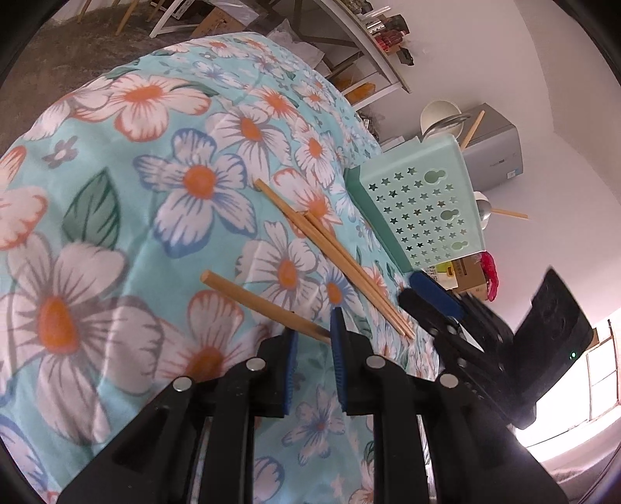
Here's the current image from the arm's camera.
From where the picture was taken, the floral tablecloth at pixel 117,175 is about 6 cm away.
The distance of the floral tablecloth at pixel 117,175 from the mint utensil holder at pixel 423,209 is about 29 cm.
From the lens, the spot at 413,327 is about 30 cm away.
The distance between the lens and the spot at 418,94 is 168 cm.
Taking depth into account, the spot at 159,258 and the spot at 463,215 are 30 cm apart.
The depth at the mint utensil holder at pixel 423,209 is 26 cm.
From where the picture was taken, the spot at 461,220 is about 25 cm away.
